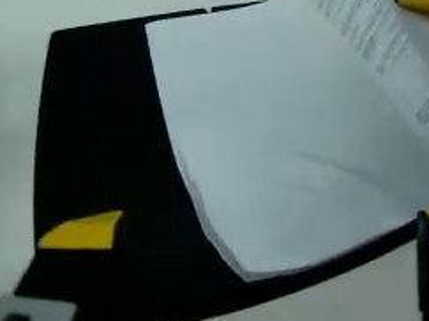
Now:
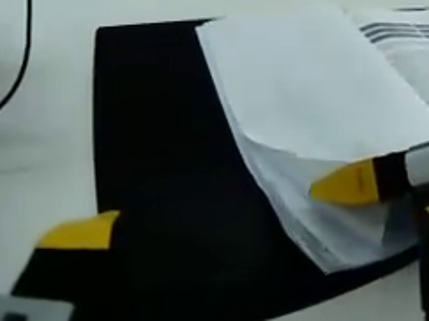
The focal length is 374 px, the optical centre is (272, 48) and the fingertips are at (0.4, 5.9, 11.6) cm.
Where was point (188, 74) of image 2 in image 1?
[132, 70]
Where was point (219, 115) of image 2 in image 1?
[156, 108]
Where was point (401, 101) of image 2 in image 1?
[359, 83]
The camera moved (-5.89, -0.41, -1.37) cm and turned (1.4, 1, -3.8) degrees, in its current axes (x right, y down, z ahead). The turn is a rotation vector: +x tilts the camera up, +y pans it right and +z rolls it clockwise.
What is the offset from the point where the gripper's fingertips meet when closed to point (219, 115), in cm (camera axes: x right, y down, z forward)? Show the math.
In image 1: (156, 108)
Lens distortion: small
Without the rotation = (156, 108) rotated by (-1.4, -1, 3.8) degrees = (144, 110)
Parallax in x = 144 - 219 = -75 px
Pixels from centre = 144 - 272 = -128 px
Depth = (focal length · move right - pixels from centre · move ahead) / parallax = (374 · (-5.89) - (-128) · (-1.37)) / (-75) = (-2202.86 - 175.36) / (-75) = -2378.22 / (-75) = 31.7 cm
Right of the camera ≈ -4.6 cm
Down from the camera ≈ 5.8 cm
Offset = (right, down, depth) - fingertips = (-4.6, 5.8, 31.7) - (0.4, 5.9, 11.6) = (-5.0, -0.1, 20.1) cm
Between the fingers? no
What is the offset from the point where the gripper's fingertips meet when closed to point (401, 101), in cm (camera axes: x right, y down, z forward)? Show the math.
In image 1: (359, 83)
Lens distortion: too large to triangulate
Depth ≈ 34.6 cm
Right of the camera ≈ 12.6 cm
Down from the camera ≈ 5.2 cm
Offset = (right, down, depth) - fingertips = (12.6, 5.2, 34.6) - (0.4, 5.9, 11.6) = (12.2, -0.7, 23.0) cm
Between the fingers? no
